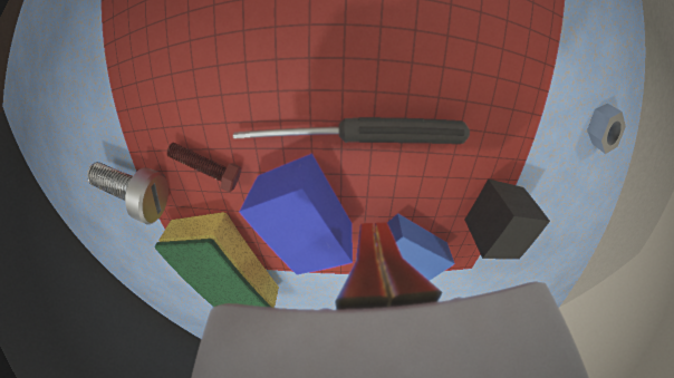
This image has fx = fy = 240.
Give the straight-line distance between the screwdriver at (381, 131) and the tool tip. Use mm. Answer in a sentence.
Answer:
Distance from the claw tips to the screwdriver at (381, 131) is estimated at 44 mm.
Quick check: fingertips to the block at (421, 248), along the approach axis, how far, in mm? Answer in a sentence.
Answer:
For the fingertips to be even with the block at (421, 248), the arm must advance 21 mm.
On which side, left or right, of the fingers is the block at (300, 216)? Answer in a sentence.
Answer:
From the hand's current position, the block at (300, 216) is to the left.
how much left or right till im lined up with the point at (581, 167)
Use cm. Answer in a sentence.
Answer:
The horizontal offset in the image from the tool tip to the point at (581, 167) is 18.5 cm right.
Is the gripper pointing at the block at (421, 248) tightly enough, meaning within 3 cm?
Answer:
No
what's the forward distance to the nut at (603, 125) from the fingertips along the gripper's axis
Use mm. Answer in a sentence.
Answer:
The approach-axis offset between the TCP and the nut at (603, 125) is 28 mm.
